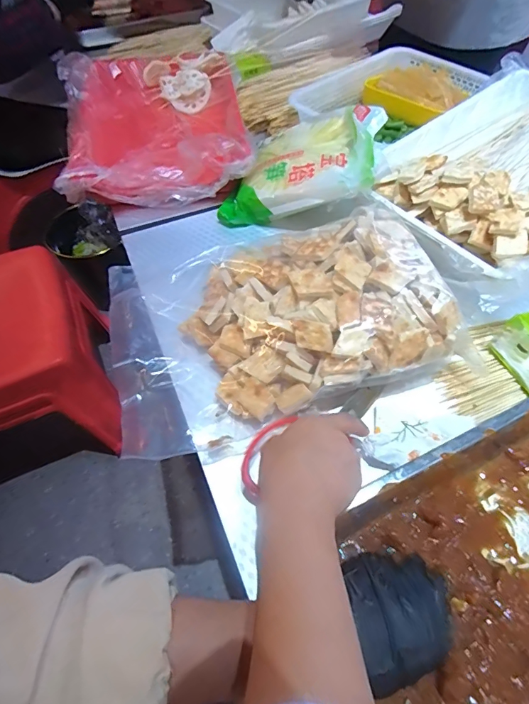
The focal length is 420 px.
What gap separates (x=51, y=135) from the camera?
1.160m

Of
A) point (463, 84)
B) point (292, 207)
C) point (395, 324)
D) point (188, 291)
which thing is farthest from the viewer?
point (463, 84)

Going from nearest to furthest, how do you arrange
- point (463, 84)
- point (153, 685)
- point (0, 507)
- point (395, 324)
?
point (153, 685)
point (395, 324)
point (463, 84)
point (0, 507)

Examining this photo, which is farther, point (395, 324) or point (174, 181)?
point (174, 181)

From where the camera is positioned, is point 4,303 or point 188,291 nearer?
point 188,291

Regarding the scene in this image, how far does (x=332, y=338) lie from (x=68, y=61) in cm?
71.8

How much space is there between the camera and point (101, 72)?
2.520ft

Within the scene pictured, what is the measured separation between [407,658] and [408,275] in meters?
0.318

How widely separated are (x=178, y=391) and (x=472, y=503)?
30.3 cm

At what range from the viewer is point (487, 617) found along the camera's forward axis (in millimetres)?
344

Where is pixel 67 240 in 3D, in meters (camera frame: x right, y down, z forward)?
(-0.556, -0.318, 1.199)

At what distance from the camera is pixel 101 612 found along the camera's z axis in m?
0.247

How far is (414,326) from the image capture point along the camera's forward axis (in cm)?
41.1

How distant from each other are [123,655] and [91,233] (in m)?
1.155

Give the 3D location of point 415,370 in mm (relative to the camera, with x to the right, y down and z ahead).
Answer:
(155, 19, 436)

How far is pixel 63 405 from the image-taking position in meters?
0.820

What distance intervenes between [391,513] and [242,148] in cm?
49.5

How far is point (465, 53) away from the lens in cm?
105.9

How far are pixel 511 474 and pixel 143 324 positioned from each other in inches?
16.14

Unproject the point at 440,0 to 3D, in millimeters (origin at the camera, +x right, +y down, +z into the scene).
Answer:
(427, -853, 991)

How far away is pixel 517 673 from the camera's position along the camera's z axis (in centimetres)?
32.4

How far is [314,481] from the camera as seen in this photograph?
302 millimetres
